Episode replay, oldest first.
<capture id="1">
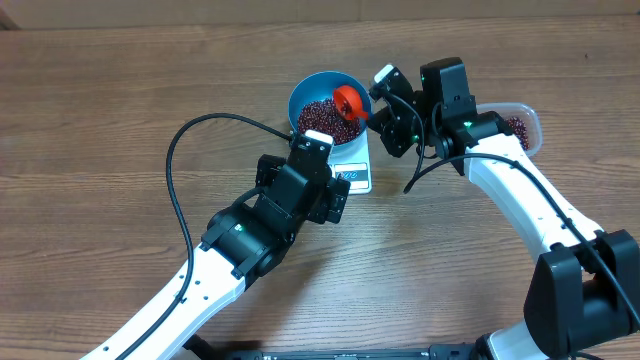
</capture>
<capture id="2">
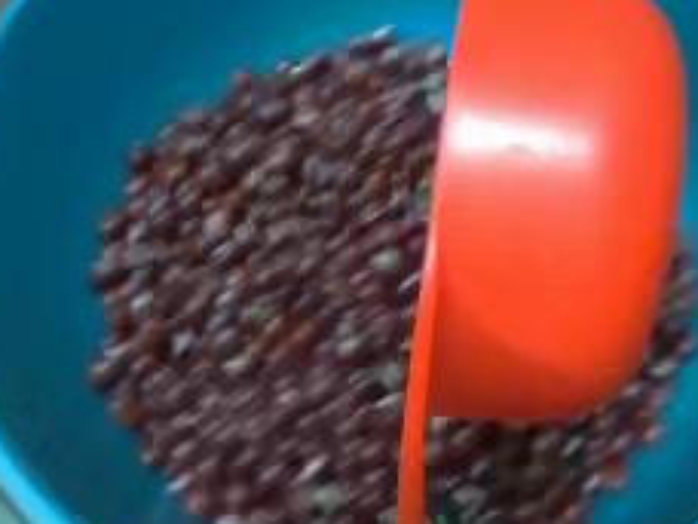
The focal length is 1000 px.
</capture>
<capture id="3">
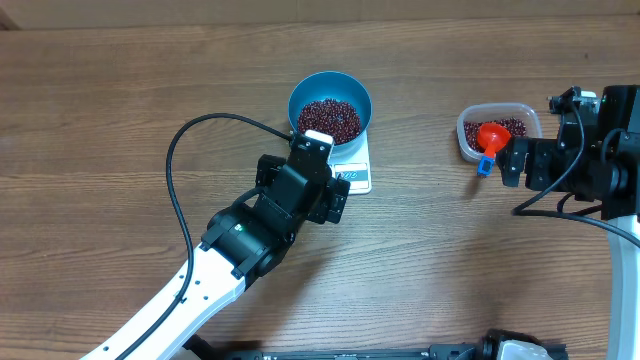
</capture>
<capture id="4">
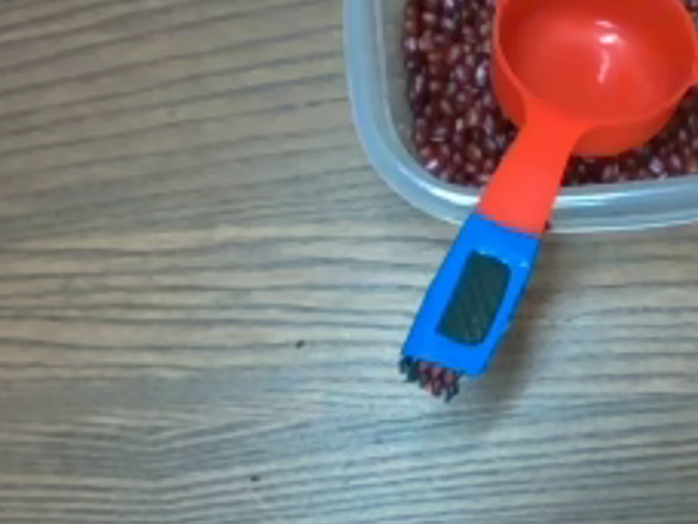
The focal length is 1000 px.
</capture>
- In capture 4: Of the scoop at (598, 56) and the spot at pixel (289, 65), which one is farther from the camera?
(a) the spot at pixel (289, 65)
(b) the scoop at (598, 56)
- a
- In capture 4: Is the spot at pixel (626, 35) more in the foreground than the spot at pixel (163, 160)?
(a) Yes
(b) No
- a
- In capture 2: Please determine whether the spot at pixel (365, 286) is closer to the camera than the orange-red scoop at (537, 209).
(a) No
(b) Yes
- a
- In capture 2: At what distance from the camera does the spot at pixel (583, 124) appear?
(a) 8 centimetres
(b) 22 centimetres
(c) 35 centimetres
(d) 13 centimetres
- d
